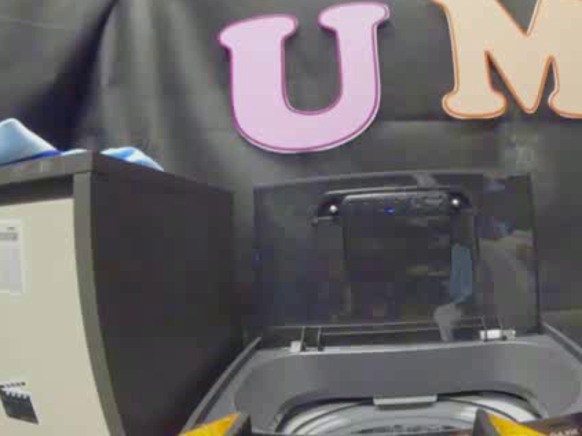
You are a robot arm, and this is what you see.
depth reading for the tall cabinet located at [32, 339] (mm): 284
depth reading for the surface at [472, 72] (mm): 682
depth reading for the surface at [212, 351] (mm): 462
